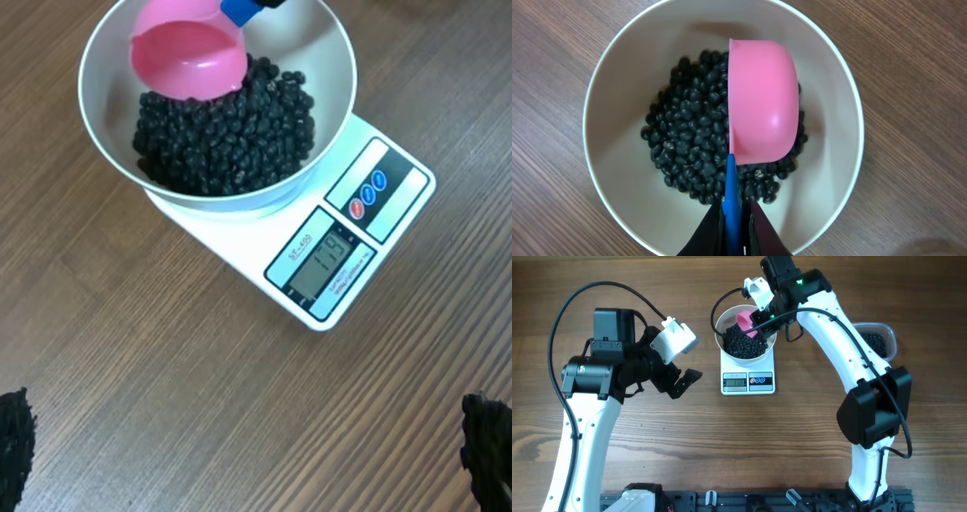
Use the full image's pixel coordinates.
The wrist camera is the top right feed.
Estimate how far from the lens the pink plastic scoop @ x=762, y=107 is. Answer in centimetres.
Roughly 10.4 cm.
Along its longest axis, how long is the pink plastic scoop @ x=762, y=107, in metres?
Approximately 0.063 m.
